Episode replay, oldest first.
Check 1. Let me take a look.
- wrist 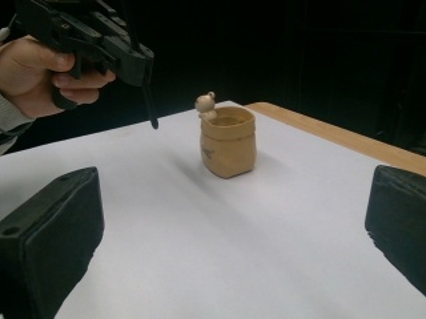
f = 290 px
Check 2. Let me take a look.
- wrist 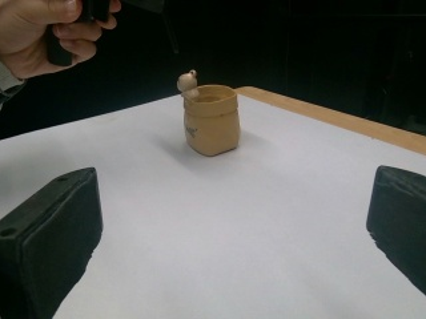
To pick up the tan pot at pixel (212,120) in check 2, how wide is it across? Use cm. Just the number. 7.0
